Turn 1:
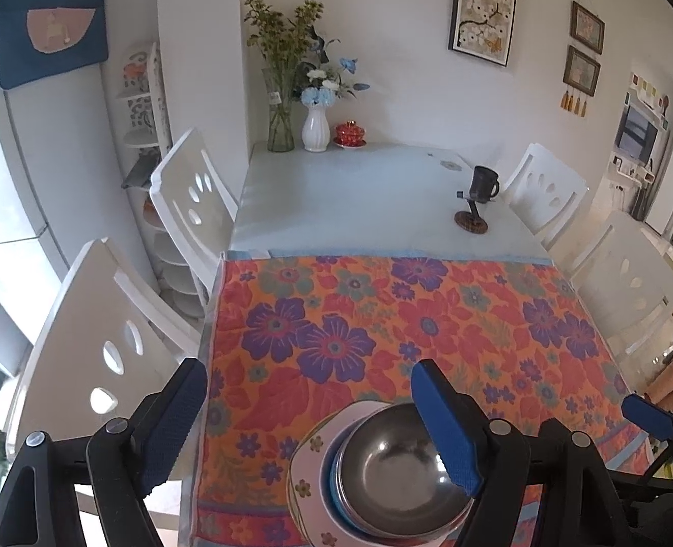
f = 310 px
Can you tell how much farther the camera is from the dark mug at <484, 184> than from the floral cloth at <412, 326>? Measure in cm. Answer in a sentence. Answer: From the camera, the dark mug at <484, 184> is more distant than the floral cloth at <412, 326> by 32.2 centimeters.
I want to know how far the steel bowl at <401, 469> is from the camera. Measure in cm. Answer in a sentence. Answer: The steel bowl at <401, 469> lies at roughly 23.2 centimeters from the camera.
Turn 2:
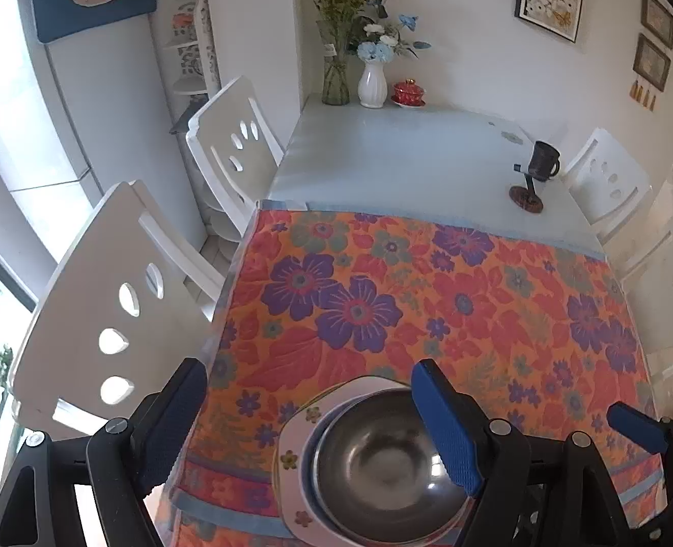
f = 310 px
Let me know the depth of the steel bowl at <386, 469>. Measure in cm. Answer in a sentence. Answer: Along the camera's viewing axis, the steel bowl at <386, 469> is 20.7 centimeters out.
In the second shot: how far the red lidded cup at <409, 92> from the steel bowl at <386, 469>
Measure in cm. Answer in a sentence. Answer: The estimated distance from the steel bowl at <386, 469> to the red lidded cup at <409, 92> is 100.2 centimeters.
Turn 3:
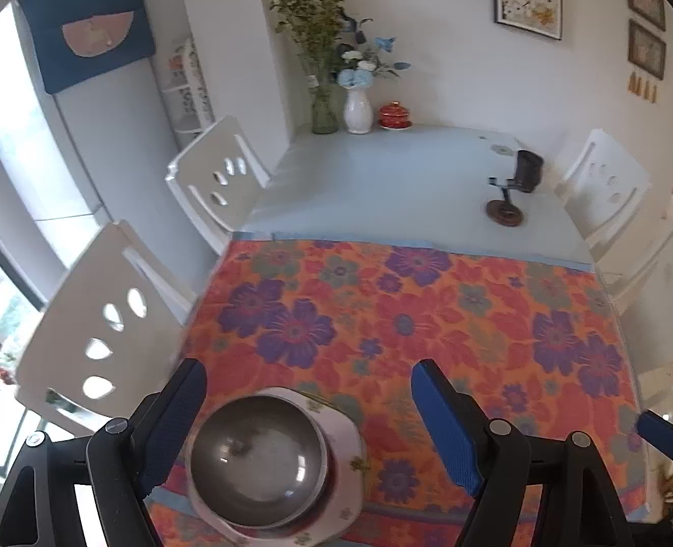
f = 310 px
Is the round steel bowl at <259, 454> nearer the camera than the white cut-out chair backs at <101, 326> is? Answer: yes
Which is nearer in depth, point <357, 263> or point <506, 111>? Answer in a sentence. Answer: Of point <357, 263> and point <506, 111>, the shallower in depth is point <357, 263>.
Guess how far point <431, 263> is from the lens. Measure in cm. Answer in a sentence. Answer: The camera sees point <431, 263> at a depth of 52.4 centimeters.
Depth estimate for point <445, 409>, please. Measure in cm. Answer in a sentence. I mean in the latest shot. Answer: Point <445, 409> lies at roughly 9.0 centimeters from the camera.
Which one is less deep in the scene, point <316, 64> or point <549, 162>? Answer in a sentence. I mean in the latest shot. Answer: The nearer to the camera, of point <316, 64> and point <549, 162>, is point <316, 64>.
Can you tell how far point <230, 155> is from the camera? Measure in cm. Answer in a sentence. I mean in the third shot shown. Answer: The range from the camera to point <230, 155> is 77.1 centimeters.
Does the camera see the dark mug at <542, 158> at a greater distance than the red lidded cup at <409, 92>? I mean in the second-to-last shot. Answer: no
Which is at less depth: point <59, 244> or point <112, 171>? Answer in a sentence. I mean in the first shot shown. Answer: Of point <59, 244> and point <112, 171>, the lower depth value goes to point <59, 244>.
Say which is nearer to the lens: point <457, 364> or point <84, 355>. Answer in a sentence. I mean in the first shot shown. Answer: Comparing how far point <457, 364> and point <84, 355> are from the camera, the nearer is point <84, 355>.
